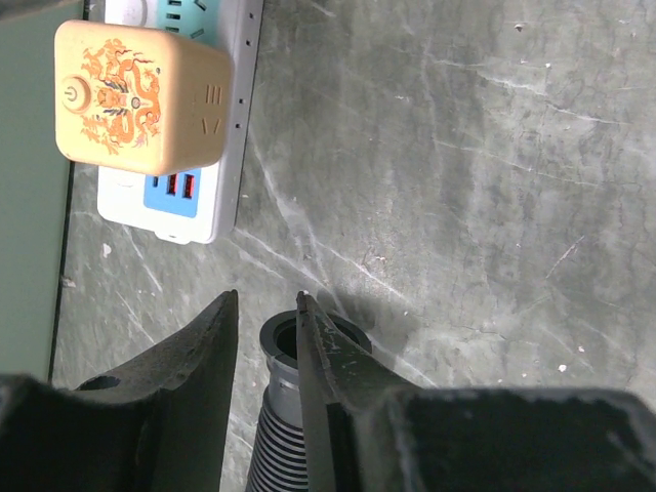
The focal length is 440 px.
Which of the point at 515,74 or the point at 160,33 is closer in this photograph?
the point at 160,33

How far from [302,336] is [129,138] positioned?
0.12m

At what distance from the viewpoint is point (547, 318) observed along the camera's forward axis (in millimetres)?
192

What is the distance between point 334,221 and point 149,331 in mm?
188

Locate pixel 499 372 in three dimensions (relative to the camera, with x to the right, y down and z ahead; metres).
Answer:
(0.076, 0.057, 0.205)

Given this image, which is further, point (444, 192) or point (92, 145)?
point (444, 192)

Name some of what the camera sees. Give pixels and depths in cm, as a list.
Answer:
- strip (179, 205): 23.7 cm
- orange cube (138, 97): 16.6 cm

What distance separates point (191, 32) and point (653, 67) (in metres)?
0.20

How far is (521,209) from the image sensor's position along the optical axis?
0.19 m

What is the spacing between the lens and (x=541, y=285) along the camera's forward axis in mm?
191

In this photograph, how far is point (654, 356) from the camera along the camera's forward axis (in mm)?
176

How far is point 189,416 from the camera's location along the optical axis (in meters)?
0.07

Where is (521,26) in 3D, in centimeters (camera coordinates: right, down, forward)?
(7.5, -8.6, 18.0)

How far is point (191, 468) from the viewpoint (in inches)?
2.94

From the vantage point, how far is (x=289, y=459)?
0.707 feet

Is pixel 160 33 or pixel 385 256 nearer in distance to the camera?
pixel 160 33

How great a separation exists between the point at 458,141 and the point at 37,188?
1.003 ft

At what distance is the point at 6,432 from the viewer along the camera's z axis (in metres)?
0.03
